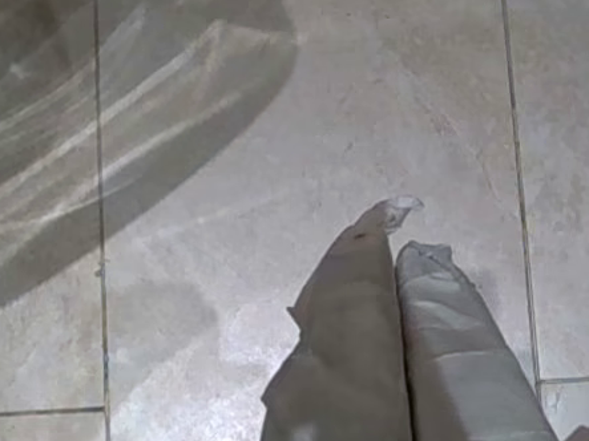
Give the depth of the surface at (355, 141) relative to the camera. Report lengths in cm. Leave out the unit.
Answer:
70.9
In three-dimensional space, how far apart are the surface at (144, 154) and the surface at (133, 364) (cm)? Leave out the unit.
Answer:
17.0
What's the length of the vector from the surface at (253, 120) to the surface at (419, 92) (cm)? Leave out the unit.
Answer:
13.8
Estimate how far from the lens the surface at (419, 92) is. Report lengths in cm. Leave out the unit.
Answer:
71.7
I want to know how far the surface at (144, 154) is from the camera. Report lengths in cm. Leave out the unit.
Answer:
71.0
